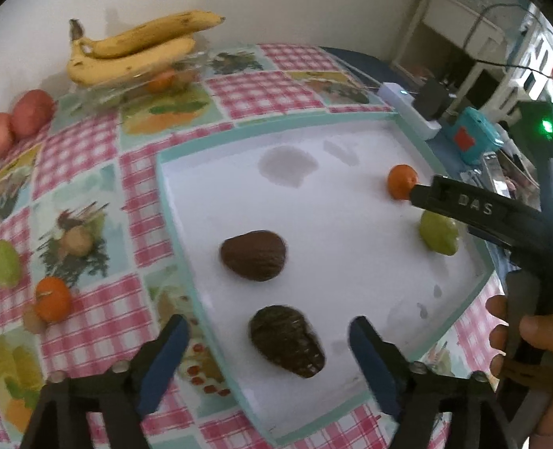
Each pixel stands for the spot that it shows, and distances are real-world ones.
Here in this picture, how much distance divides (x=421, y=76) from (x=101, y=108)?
25.77 inches

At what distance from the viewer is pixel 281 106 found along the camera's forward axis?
26.3 centimetres

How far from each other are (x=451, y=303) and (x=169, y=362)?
0.254 metres

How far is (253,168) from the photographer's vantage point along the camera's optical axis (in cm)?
21.7

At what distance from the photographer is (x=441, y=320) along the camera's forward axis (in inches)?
7.14

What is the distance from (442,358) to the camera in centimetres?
16.5

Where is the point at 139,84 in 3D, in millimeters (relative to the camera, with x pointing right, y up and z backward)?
(-158, 172, -219)

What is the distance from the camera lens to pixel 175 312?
6.05 inches

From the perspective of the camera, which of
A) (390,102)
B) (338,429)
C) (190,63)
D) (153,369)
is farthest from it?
(390,102)

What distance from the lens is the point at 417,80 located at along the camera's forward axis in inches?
17.42

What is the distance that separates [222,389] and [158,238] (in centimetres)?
12.5

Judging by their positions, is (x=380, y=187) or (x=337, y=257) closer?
(x=337, y=257)

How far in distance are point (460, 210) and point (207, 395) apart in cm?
20.3

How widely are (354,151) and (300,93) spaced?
4.34 inches

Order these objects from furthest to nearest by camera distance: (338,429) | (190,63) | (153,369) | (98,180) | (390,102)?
(390,102) → (190,63) → (98,180) → (338,429) → (153,369)

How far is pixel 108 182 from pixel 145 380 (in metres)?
0.200

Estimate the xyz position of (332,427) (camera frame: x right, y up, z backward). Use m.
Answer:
(0.044, -0.148, -0.129)

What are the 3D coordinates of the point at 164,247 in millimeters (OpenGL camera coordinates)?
(-87, -17, -174)

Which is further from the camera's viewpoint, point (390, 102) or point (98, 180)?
point (390, 102)

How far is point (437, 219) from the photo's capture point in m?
0.192

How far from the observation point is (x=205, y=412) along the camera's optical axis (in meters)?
0.124

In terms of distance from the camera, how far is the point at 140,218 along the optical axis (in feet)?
0.596

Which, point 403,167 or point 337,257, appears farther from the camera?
point 403,167
